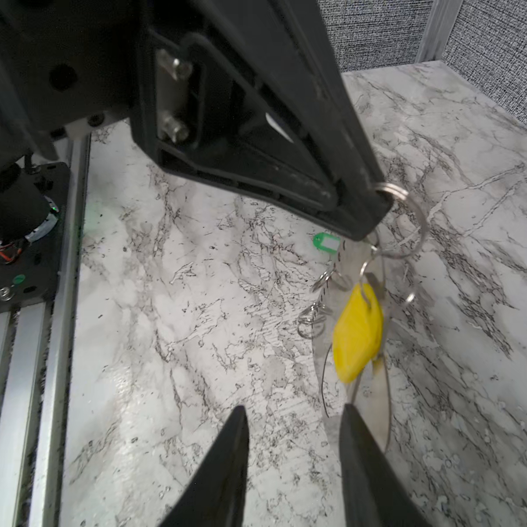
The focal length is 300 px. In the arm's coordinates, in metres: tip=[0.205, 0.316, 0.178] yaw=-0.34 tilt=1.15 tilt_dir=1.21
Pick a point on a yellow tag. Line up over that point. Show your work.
Yellow tag: at (357, 333)
Where the gripper would land: (281, 471)
Gap right in the image ≈ 0.021 m
Gap up in the image ≈ 0.022 m
Image right, in the arm's axes = (cos(yaw), sin(yaw)) = (cos(-0.34), sin(-0.34)) = (0.943, -0.333)
Image up, in the arm's axes = (-sin(yaw), cos(yaw)) = (0.333, 0.943)
Move = gap right * image right + gap up * image up = 0.021 * (0.943, -0.333) + 0.022 * (0.333, 0.943) = (0.027, 0.014) m
Target = tip + move = (0.205, 0.316) + (0.027, 0.014) = (0.232, 0.330) m
Distance to move = sqrt(0.027^2 + 0.014^2) = 0.030 m
Lined up already (within 0.02 m)? 0.030 >= 0.02, so no
